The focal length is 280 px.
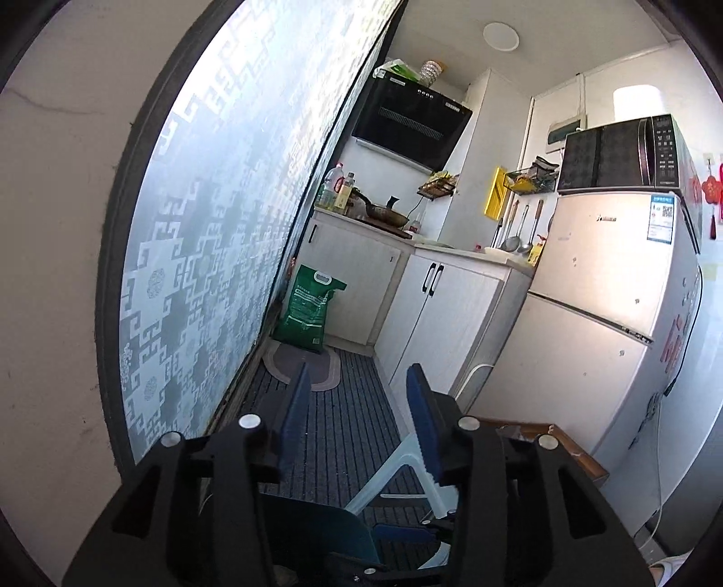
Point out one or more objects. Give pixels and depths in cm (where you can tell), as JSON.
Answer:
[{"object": "green sack", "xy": [307, 307], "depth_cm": 143.1}, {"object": "fridge", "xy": [601, 317]}, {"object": "frosted glass door", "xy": [203, 225]}]

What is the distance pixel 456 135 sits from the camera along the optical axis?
1637 mm

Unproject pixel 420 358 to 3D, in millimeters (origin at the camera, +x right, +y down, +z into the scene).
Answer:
(236, 226, 1028)

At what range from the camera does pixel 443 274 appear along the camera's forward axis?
3.509 ft

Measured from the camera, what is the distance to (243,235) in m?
0.429

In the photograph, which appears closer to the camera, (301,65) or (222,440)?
(222,440)

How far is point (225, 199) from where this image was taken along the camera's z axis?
293mm

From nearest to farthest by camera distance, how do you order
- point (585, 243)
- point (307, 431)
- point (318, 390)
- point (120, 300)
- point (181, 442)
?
point (181, 442) < point (120, 300) < point (585, 243) < point (307, 431) < point (318, 390)

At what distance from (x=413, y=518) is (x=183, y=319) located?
75.5 cm

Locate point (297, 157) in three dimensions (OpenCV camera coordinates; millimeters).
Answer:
(-147, -342, 597)

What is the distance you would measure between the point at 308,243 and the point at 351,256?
0.241 metres

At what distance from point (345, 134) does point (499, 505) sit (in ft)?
6.947

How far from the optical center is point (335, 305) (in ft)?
5.117

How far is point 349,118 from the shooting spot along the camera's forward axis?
1.721 m

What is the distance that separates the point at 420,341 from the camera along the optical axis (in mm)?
1074

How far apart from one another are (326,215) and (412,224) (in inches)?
29.54

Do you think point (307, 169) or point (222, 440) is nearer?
point (222, 440)

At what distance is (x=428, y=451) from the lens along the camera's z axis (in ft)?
0.222
